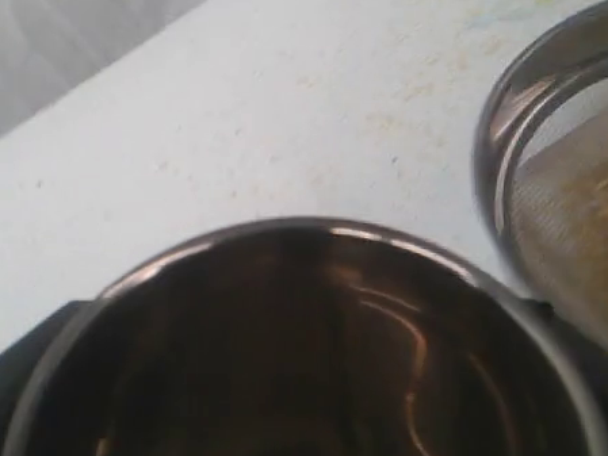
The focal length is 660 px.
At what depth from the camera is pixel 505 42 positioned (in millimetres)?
396

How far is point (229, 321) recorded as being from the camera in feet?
0.382

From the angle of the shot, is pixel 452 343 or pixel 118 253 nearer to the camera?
pixel 452 343

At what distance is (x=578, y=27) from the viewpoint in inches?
12.19

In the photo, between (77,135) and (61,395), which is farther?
(77,135)

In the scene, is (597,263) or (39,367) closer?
(39,367)

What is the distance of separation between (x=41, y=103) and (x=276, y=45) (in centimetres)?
25.9

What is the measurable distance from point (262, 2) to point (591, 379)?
451 millimetres

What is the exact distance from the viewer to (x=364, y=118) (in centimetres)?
40.2

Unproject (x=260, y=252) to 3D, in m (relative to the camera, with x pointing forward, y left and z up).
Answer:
(0.111, 0.007, -0.004)

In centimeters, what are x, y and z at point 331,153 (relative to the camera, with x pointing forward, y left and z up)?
(39.6, -1.6, 4.5)

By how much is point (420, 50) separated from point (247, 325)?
0.334 meters

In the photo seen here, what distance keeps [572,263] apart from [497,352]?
0.742 ft

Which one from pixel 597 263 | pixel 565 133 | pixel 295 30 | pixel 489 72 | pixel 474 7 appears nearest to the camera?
pixel 597 263

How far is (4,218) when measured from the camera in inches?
18.15

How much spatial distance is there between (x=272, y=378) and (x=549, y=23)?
13.46 inches

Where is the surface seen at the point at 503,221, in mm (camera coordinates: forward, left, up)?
(332, -98, 4)

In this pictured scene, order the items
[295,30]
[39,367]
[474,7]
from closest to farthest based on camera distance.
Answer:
[39,367] < [474,7] < [295,30]

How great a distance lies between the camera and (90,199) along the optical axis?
442 millimetres

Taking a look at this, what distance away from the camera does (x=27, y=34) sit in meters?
0.547

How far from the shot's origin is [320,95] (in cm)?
42.4

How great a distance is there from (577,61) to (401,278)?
0.262 metres

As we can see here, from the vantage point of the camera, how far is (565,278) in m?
0.308
